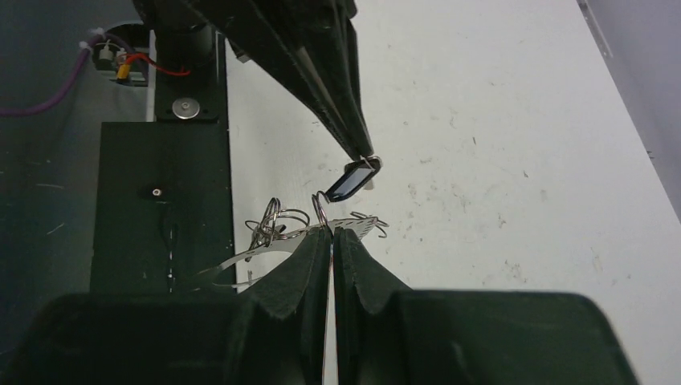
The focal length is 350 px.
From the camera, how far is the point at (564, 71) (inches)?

24.7 in

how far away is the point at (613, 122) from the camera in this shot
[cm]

61.2 cm

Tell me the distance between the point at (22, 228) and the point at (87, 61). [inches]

8.0 in

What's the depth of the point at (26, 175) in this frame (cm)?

34.4 cm

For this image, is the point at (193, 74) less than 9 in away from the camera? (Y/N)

N

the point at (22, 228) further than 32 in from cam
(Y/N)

N

